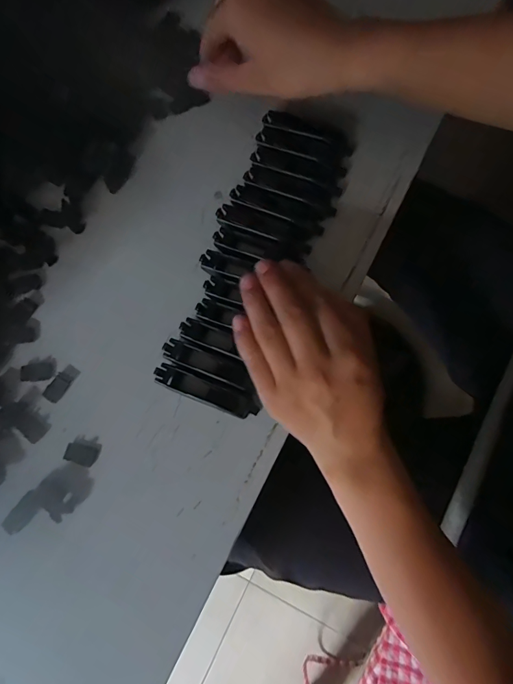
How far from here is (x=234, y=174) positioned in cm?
31.0

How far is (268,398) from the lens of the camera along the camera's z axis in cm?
24.6

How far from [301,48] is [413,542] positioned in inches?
13.18

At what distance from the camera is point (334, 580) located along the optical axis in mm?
411

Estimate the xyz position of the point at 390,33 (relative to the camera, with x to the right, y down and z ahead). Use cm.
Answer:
(8.4, -19.3, 23.4)

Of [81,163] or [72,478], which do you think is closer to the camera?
[72,478]

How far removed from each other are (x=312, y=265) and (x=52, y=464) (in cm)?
23.5

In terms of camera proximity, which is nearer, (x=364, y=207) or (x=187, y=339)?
(x=187, y=339)

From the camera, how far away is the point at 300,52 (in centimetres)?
24.7

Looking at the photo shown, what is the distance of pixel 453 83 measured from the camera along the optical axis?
242 mm

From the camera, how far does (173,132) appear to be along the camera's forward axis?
31.9cm

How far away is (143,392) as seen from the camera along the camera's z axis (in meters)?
0.28

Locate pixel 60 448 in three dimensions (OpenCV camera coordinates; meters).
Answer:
(-0.137, 0.074, 0.279)

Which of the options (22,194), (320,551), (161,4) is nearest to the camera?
(22,194)

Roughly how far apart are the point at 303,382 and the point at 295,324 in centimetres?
3.5

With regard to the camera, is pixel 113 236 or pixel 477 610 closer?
pixel 477 610

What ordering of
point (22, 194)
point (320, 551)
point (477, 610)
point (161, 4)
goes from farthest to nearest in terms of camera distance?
point (320, 551)
point (161, 4)
point (22, 194)
point (477, 610)

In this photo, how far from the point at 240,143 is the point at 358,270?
5.62 inches

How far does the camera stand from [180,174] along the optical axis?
0.32 m

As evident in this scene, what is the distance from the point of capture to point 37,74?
289 millimetres

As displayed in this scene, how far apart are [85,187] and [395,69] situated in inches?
9.52

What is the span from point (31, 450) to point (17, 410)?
30mm

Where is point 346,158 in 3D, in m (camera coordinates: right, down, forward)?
(0.075, -0.153, 0.316)
